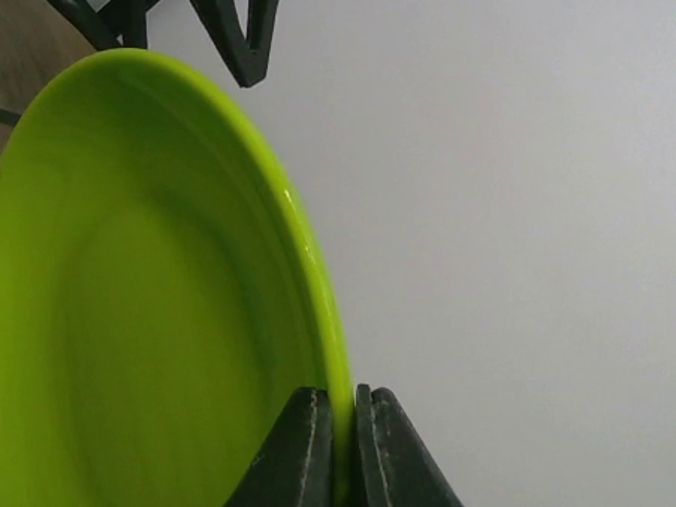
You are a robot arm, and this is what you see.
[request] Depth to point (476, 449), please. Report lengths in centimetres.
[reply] approximately 59.7 centimetres
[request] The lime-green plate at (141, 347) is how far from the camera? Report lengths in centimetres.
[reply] approximately 15.6 centimetres
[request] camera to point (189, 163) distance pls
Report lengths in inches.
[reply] approximately 5.4 inches
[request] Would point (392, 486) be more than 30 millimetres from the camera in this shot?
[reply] yes
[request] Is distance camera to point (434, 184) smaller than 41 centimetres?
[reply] no
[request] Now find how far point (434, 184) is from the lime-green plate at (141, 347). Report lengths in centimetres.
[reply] approximately 50.0 centimetres
